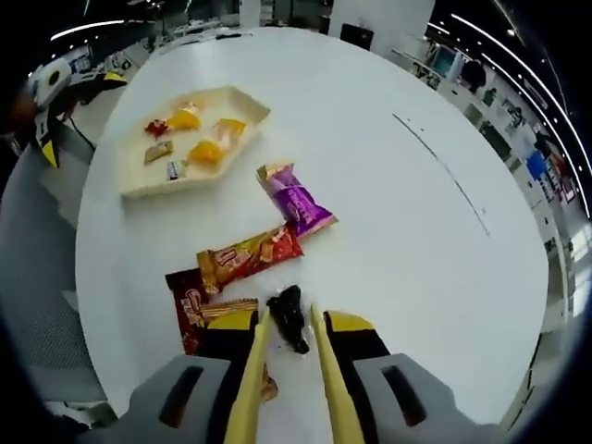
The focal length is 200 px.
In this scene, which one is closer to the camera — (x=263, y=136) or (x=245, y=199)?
(x=245, y=199)

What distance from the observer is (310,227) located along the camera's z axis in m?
0.164

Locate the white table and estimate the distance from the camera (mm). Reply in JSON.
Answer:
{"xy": [415, 231], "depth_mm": 190}

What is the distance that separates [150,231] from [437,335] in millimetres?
315

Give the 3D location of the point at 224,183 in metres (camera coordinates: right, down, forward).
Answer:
(-0.071, -0.044, 0.191)

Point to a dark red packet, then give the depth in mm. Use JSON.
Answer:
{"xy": [191, 297], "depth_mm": 128}

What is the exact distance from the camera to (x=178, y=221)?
16.7 centimetres

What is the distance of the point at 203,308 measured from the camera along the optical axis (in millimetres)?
126

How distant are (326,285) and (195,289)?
0.346ft

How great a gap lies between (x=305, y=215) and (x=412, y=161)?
208 millimetres

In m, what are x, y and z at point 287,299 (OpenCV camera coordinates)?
(-0.004, 0.056, 0.144)

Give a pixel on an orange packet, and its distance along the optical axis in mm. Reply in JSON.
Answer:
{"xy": [248, 257], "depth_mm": 147}

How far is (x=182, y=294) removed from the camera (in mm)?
129

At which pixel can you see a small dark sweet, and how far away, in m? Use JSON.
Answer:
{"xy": [289, 317], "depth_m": 0.137}

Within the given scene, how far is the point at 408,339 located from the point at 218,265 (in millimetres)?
183

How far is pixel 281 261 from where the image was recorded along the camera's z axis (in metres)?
0.153

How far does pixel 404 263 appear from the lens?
0.171 m

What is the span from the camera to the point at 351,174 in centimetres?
21.5

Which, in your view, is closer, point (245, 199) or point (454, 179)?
point (245, 199)

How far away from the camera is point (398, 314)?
148 mm

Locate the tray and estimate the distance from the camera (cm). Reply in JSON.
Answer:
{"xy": [139, 180], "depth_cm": 17.8}

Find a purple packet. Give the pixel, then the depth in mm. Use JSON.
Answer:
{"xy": [296, 203], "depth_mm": 169}

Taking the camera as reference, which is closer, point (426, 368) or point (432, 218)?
point (426, 368)
